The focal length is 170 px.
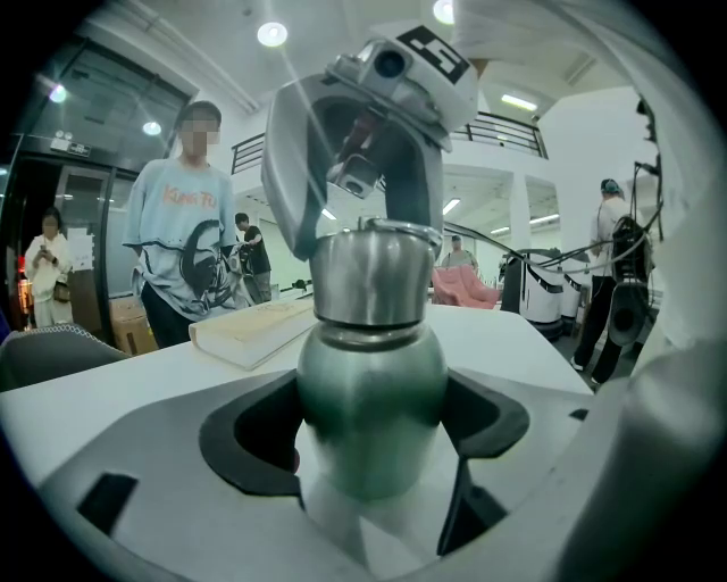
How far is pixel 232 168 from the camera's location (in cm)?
250.4

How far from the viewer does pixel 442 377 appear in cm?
7.7

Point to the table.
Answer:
(256, 392)

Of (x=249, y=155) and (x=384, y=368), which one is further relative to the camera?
(x=249, y=155)

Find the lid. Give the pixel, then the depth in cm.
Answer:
(375, 266), 6.3 cm

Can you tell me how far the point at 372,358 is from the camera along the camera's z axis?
67mm

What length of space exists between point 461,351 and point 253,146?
172.61 inches

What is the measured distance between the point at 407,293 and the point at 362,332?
0.079 ft

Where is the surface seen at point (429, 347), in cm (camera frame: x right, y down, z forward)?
(3.0, 2.7, 7.7)

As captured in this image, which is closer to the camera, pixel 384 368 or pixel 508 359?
pixel 384 368

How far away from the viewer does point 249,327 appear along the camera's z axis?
21.2 cm

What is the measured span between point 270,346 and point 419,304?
23.2 centimetres

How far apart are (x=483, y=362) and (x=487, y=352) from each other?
0.028m

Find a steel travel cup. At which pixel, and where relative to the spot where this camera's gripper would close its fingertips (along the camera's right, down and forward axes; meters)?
(373, 385), offset (-0.006, -0.014, -0.046)

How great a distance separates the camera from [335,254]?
66mm

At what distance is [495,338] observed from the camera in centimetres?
24.2

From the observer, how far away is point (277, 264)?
4345 mm

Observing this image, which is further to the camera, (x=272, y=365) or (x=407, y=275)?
(x=272, y=365)

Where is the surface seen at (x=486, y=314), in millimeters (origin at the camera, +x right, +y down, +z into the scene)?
(290, 59, 368)

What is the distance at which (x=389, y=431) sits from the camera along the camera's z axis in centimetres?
6.4
